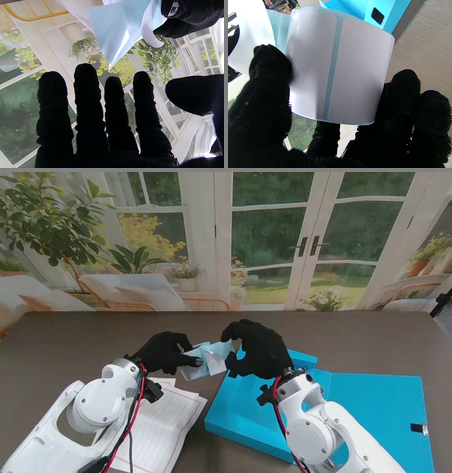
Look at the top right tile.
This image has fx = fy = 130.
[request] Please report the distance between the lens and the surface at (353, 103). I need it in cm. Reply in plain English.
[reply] I'd say 8.7cm.
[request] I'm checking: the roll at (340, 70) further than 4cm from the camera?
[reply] Yes
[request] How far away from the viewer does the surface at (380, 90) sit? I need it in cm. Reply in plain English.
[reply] I'd say 9.6cm.
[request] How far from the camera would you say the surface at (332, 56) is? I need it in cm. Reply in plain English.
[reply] 8.0cm, roughly.
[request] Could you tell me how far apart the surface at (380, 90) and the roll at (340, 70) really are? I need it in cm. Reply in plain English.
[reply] They're about 3.7cm apart.
